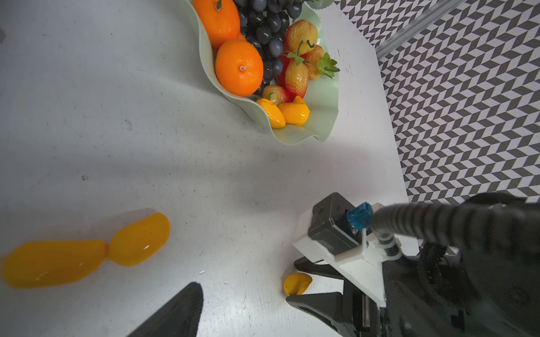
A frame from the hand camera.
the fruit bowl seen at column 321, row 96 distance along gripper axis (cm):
24.7
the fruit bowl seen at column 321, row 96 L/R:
right
